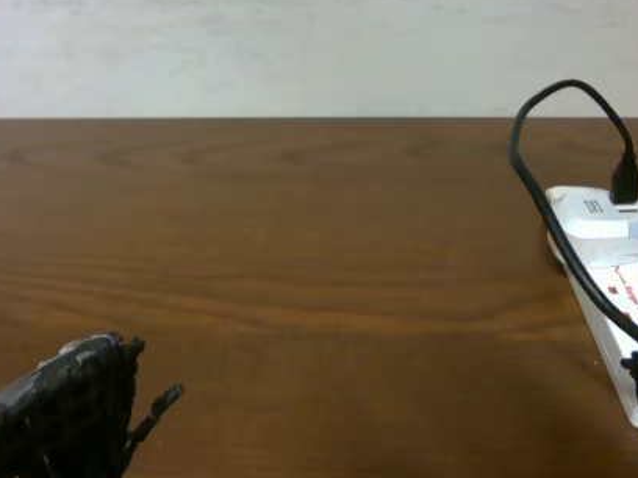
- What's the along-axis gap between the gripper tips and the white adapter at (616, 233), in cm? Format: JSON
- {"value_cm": 22.0}
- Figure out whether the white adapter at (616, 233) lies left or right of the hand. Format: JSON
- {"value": "right"}
